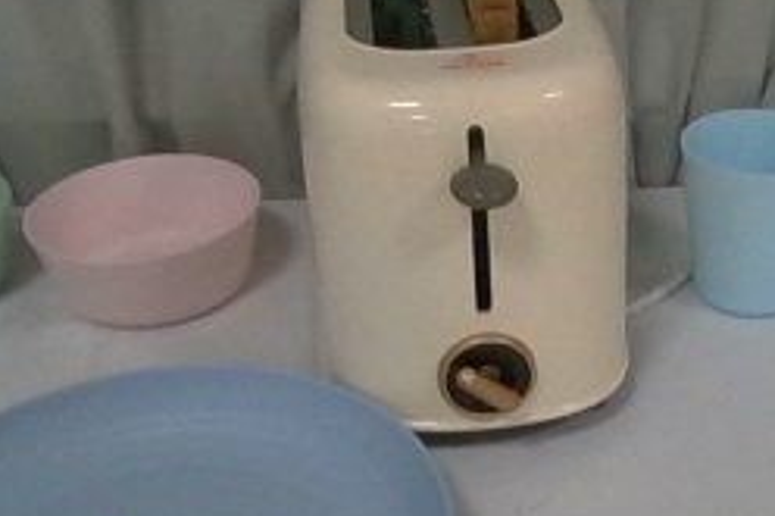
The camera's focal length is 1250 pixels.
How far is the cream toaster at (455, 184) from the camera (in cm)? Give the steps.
True span ≈ 12.7 cm
Endpoints: (307, 184), (626, 184)
Apparent span = 626 - 307 = 319 px
Depth = focal length × true span / apparent span = 1250 × 12.7 / 319 = 49.8 cm
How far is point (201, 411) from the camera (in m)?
0.531
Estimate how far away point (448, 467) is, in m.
0.522
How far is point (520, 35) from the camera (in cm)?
53.4
